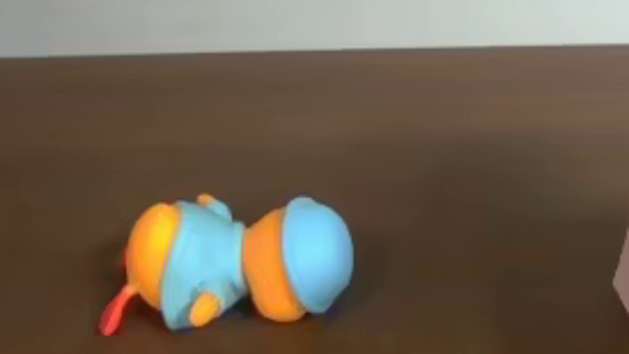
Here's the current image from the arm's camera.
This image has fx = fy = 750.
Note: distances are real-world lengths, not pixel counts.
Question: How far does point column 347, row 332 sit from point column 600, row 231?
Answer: 164 mm

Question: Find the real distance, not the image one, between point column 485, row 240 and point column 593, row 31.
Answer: 318 mm

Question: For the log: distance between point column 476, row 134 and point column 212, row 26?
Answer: 242 mm

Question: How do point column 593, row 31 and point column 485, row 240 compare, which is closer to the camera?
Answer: point column 485, row 240

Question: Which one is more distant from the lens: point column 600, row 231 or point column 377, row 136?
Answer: point column 377, row 136

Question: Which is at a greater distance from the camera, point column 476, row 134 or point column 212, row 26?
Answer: point column 212, row 26

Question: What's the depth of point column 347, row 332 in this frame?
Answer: 348 mm

